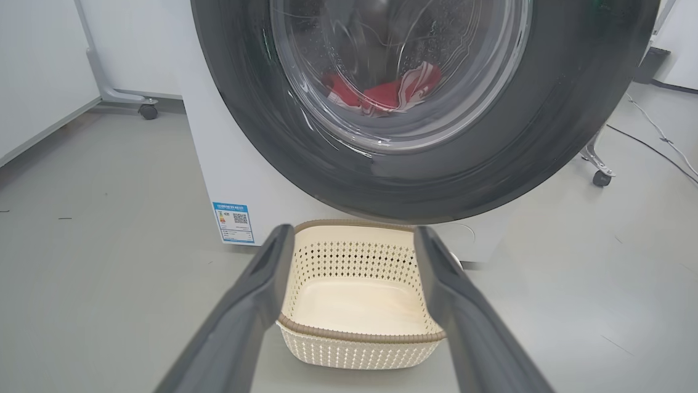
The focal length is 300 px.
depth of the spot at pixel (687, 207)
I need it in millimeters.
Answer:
Roughly 880 millimetres
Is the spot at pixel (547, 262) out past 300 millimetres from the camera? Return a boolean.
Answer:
True
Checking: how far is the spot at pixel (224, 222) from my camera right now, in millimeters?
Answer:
Roughly 567 millimetres
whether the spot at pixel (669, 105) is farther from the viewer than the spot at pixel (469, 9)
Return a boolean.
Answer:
True
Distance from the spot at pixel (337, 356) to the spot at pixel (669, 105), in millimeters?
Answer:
Roughly 2585 millimetres
